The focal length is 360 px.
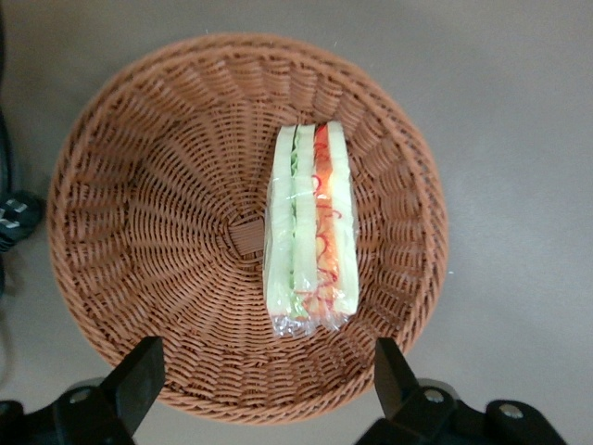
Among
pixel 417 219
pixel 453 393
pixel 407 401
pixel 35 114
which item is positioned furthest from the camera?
pixel 453 393

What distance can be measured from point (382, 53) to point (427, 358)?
0.27 metres

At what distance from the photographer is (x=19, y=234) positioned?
0.30 metres

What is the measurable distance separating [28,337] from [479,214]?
1.425ft

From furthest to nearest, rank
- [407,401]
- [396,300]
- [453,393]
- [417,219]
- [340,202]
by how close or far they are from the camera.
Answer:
[453,393] > [396,300] > [417,219] > [340,202] > [407,401]

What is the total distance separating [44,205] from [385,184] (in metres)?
0.30

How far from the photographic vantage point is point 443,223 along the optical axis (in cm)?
25.0

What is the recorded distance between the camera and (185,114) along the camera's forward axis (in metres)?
0.28

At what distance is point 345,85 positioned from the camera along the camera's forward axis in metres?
0.24

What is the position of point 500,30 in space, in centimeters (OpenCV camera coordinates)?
(15.5, -15.1, 27.4)

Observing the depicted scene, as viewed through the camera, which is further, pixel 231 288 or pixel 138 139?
pixel 231 288

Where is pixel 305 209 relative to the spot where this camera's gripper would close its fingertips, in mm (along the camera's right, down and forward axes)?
(16, -63, 49)

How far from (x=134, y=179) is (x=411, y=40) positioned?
0.819 ft

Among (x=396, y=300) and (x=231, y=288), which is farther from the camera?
(x=231, y=288)

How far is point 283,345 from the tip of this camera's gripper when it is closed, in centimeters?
16.4

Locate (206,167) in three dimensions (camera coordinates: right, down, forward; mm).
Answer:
(-75, -49, 292)

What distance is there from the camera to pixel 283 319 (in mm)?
186

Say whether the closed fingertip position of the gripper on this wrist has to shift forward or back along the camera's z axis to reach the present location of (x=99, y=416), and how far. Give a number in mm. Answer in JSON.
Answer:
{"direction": "back", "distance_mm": 70}

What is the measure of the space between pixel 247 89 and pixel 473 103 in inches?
7.02

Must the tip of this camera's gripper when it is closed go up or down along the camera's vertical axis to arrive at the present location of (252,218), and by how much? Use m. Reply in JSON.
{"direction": "up", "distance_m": 0.060}

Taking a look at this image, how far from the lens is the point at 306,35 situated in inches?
11.08

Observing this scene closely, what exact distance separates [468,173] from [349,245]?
156 millimetres

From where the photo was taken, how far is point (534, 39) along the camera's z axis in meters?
0.27

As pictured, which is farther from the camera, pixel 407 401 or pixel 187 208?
pixel 187 208

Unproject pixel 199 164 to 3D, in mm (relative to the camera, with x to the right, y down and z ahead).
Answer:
(-81, -51, 293)

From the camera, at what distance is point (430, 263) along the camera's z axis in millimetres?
253

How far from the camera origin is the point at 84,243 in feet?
0.92
